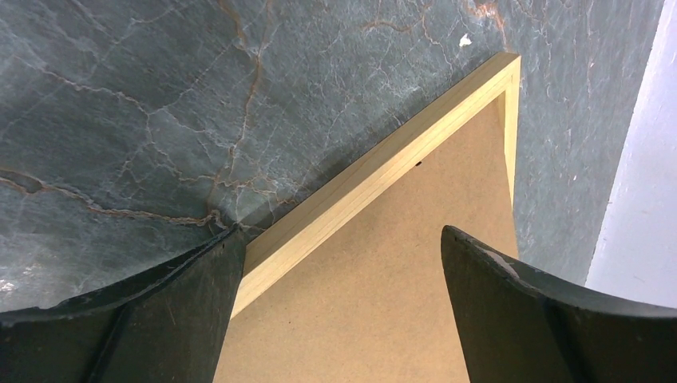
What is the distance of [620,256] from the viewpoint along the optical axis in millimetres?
713

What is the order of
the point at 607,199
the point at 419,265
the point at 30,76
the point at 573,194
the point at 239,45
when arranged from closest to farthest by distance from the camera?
the point at 30,76 < the point at 239,45 < the point at 419,265 < the point at 573,194 < the point at 607,199

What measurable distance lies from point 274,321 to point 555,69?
11.07 inches

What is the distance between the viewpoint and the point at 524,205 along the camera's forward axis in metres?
0.352

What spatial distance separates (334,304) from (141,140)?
130mm

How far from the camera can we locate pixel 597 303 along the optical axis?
69mm

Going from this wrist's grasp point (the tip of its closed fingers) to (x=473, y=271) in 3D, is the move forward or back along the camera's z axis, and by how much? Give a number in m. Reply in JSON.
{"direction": "back", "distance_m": 0.039}

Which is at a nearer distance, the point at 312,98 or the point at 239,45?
the point at 239,45

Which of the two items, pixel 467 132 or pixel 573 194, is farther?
pixel 573 194

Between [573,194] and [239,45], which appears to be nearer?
[239,45]

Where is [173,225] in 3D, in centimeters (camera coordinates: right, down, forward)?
(-6.5, 1.2, 13.1)

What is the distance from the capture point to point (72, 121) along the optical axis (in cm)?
9.9

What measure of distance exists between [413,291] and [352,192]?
0.372 feet

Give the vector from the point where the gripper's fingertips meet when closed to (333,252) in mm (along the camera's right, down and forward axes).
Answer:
(-4, 12, 30)

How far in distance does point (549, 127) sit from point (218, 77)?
302 mm

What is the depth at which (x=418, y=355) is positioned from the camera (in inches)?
11.22

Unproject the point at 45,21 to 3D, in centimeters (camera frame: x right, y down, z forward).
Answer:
(-7.7, -4.4, 8.8)

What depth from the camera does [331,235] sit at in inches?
6.84

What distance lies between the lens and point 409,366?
284 millimetres

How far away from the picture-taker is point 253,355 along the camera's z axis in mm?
170

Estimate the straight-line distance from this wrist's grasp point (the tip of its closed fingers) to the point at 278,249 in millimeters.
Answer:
28

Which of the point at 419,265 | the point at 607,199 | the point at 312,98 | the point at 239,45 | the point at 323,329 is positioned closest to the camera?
the point at 239,45

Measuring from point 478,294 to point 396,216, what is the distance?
3.79 inches

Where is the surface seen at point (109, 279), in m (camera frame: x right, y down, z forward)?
(-0.085, 0.031, 0.124)

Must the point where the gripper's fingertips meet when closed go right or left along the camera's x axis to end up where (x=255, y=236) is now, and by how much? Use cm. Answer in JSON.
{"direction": "left", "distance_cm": 3.8}

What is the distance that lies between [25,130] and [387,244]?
165 mm

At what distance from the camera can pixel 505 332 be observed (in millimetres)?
89
